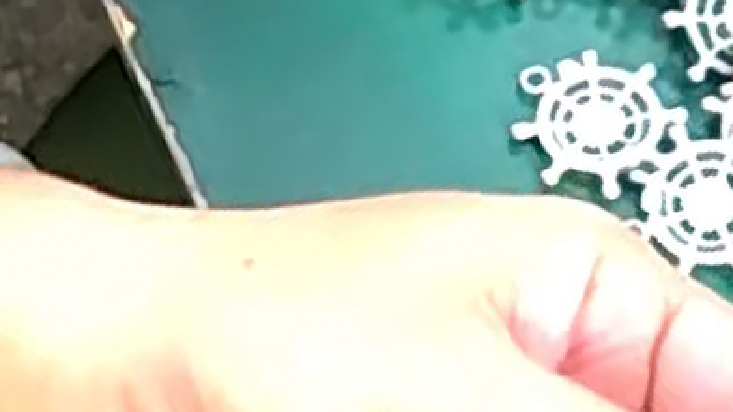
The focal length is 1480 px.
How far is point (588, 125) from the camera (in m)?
0.305
